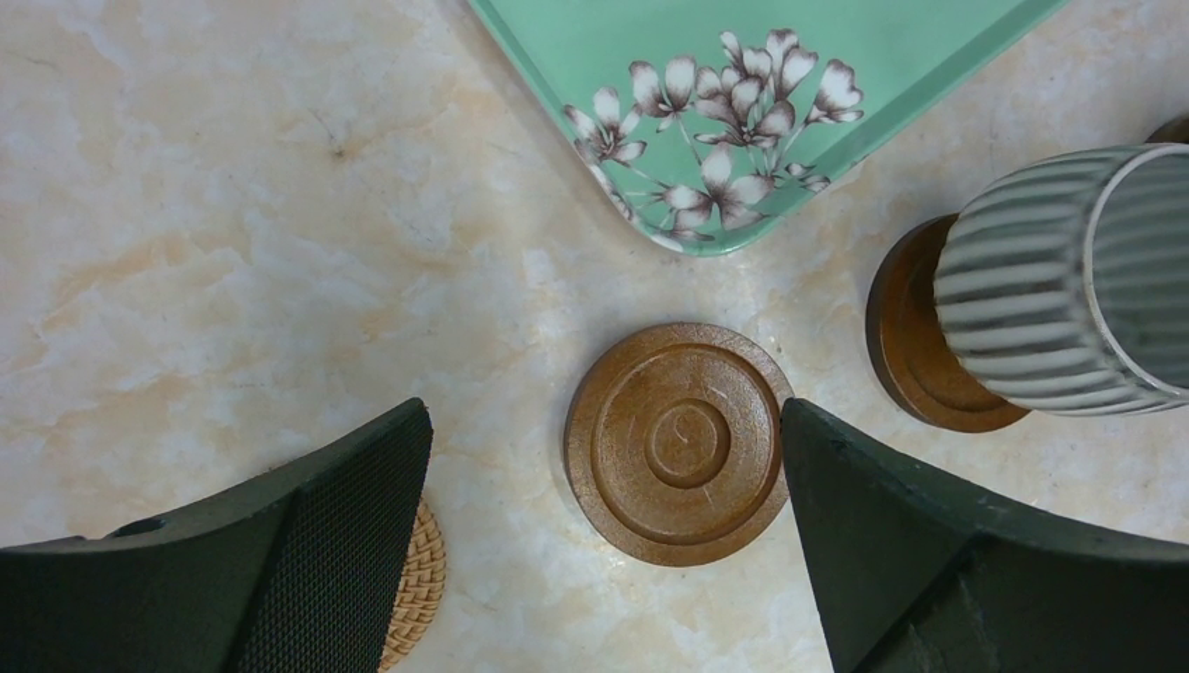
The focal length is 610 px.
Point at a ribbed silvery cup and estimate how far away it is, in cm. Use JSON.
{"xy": [1063, 267], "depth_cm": 19.9}
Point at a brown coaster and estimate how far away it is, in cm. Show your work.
Pixel: (675, 473)
Opposite edges: (672, 565), (682, 325)
Apparent size = sqrt((682 - 672)^2 + (565 - 325)^2) = 240 px
Actual size: about 10.7 cm
Depth = focal length * actual size / apparent size = 610 * 10.7 / 240 = 27.2 cm
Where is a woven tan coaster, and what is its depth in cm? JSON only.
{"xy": [422, 578], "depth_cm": 25.7}
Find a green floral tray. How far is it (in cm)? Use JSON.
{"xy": [719, 101], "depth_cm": 27.4}
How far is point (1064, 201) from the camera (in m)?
0.203
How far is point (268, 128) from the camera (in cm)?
24.4
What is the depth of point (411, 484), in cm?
13.4
